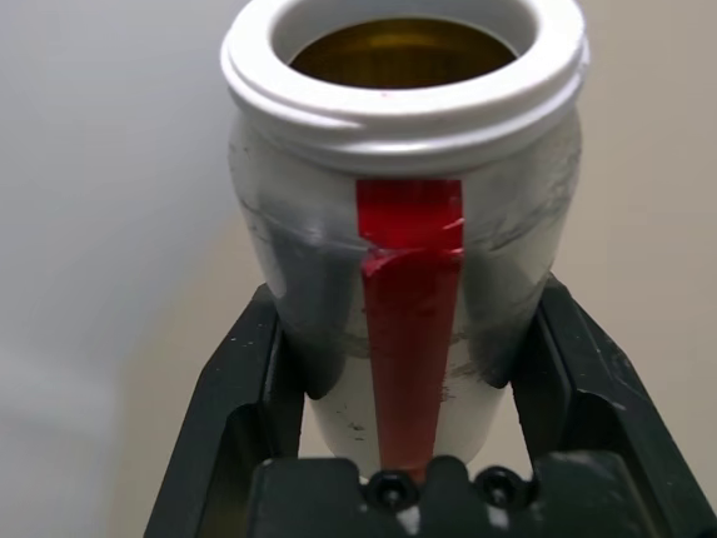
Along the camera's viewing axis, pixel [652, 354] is 9.7 inches out.
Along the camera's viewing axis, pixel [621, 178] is 12.5 inches out.
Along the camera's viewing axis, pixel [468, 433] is 4.2 inches out.
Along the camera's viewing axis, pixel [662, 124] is 12.6 inches out.
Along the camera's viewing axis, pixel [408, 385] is 3.3 inches out.
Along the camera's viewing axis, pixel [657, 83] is 13.4 inches out.
